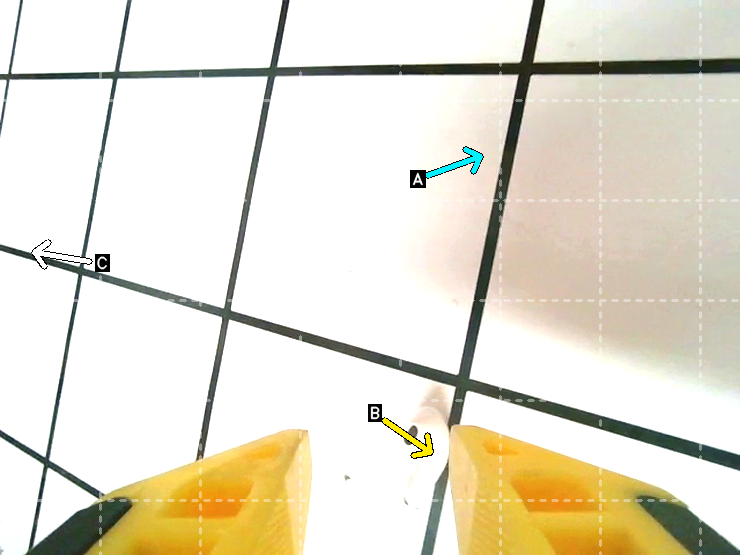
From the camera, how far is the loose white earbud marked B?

About 145 mm.

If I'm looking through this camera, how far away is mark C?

About 249 mm.

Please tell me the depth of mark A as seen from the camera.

About 146 mm.

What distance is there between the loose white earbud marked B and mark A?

About 96 mm.

